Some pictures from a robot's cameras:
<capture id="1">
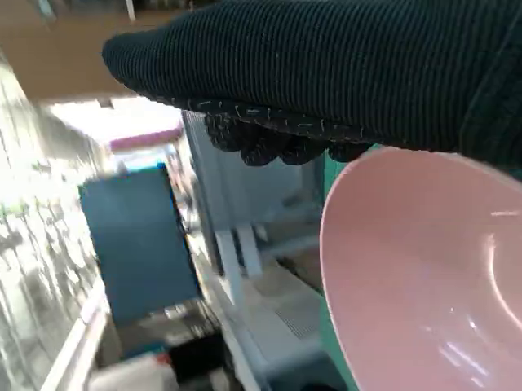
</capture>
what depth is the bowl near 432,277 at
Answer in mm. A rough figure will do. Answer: 191 mm.
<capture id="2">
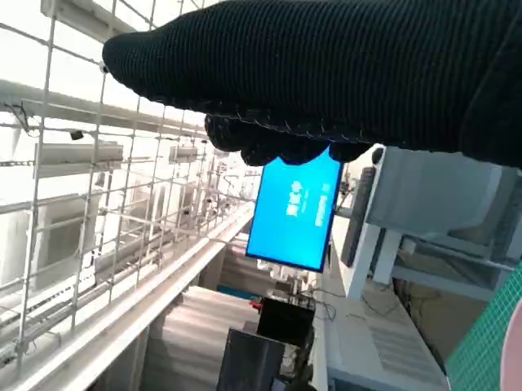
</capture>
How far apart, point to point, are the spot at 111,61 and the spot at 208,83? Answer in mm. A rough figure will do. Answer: 26 mm.
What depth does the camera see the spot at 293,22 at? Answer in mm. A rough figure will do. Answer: 61 mm.
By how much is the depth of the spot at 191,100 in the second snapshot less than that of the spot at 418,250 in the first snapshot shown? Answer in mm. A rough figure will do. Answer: 118 mm.
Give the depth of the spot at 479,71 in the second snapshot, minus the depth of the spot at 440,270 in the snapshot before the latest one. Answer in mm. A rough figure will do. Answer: -138 mm.
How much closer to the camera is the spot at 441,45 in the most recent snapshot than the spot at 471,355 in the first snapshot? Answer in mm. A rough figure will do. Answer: 127 mm.
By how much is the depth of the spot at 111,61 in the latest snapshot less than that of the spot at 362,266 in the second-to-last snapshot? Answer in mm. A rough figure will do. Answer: 128 mm.
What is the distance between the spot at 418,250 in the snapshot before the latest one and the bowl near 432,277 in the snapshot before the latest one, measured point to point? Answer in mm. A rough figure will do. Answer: 18 mm.
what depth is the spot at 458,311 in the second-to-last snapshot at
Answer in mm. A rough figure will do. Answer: 186 mm.
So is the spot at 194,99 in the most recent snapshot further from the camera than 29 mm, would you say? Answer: Yep.
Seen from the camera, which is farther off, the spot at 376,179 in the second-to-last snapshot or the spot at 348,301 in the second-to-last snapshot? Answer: The spot at 348,301 in the second-to-last snapshot.
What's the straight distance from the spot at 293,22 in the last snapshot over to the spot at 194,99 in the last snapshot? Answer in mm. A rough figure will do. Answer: 26 mm.
